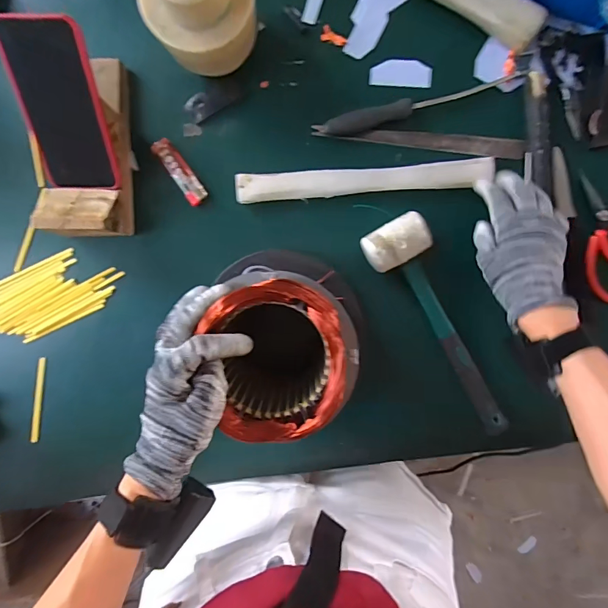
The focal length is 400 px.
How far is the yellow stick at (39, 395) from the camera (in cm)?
51.3
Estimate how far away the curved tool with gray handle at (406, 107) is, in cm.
47.3
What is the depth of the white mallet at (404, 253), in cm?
47.6
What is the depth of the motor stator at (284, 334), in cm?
41.2
